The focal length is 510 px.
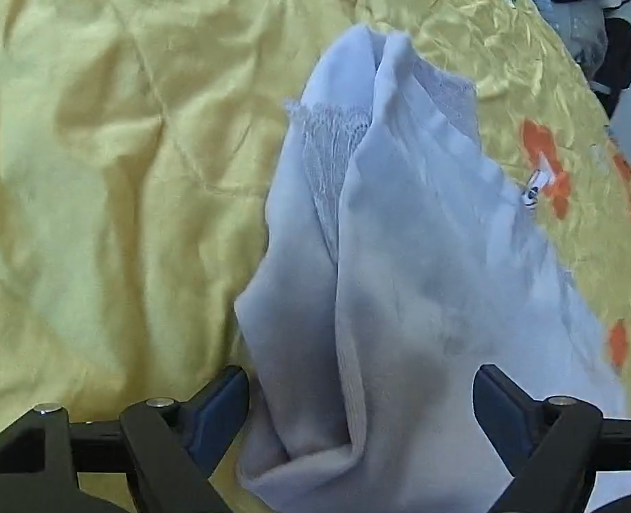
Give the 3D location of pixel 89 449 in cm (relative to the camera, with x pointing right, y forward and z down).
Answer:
(-4.5, 8.9, 3.7)

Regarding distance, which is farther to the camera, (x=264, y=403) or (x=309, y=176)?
(x=309, y=176)

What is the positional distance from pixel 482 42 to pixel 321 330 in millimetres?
356

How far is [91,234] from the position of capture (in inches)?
5.37

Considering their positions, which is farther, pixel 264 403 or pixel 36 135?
pixel 264 403

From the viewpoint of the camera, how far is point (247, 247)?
6.94 inches

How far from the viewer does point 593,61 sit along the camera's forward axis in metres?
1.51

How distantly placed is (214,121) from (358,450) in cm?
12.3

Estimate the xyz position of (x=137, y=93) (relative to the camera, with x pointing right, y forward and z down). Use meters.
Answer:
(-0.060, 0.159, -0.054)

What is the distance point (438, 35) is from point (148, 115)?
26.6 cm

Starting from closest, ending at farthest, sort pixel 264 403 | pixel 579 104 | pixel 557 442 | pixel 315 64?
pixel 557 442 < pixel 264 403 < pixel 315 64 < pixel 579 104

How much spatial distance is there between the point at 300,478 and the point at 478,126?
10.96 inches

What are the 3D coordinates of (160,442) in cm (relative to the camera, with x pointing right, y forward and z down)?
(-2.8, 8.4, 3.3)

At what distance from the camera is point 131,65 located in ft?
0.52

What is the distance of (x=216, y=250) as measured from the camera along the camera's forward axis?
167 mm

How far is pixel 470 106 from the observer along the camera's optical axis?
32.7 centimetres

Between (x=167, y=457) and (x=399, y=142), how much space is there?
7.94 inches

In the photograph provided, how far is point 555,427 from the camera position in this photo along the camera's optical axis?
84 mm

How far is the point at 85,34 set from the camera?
5.82 inches

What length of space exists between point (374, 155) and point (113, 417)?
0.15 meters

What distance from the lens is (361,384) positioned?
0.529 feet

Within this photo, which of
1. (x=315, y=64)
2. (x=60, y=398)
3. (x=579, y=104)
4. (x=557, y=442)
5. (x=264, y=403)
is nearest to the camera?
(x=557, y=442)
